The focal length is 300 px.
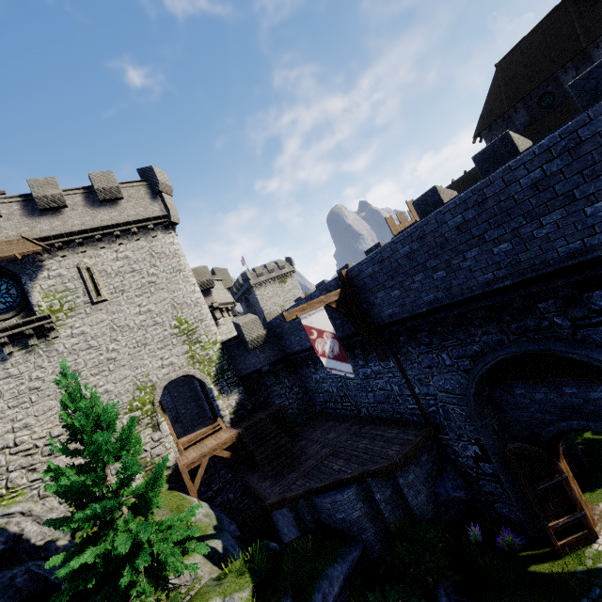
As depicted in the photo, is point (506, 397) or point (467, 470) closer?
point (506, 397)

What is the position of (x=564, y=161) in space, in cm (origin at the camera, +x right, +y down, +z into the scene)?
(525, -278, 598)

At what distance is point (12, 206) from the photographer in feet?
54.7

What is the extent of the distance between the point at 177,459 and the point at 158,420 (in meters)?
2.36

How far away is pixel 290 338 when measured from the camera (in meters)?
18.7

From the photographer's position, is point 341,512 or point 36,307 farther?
point 36,307

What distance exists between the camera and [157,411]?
56.3 ft

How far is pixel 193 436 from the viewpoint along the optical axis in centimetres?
1748

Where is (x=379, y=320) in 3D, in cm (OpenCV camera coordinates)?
(308, 76, 1179)

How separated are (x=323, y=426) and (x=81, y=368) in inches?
538

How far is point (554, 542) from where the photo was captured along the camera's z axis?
9.16 meters

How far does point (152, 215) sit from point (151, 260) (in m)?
2.99

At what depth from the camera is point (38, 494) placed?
1373 cm

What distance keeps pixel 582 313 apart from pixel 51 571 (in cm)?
1753

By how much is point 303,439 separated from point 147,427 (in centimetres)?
876

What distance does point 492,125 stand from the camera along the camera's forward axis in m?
30.3

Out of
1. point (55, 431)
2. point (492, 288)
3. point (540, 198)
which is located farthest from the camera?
point (55, 431)

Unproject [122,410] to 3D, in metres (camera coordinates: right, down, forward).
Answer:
(-9.82, 6.04, 16.58)

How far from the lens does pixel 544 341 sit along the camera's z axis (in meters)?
7.71

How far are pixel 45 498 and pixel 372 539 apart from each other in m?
14.6

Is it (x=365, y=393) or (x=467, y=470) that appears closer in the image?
(x=467, y=470)

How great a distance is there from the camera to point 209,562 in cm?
1099

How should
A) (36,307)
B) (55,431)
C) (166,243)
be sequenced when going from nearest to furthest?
1. (55,431)
2. (36,307)
3. (166,243)
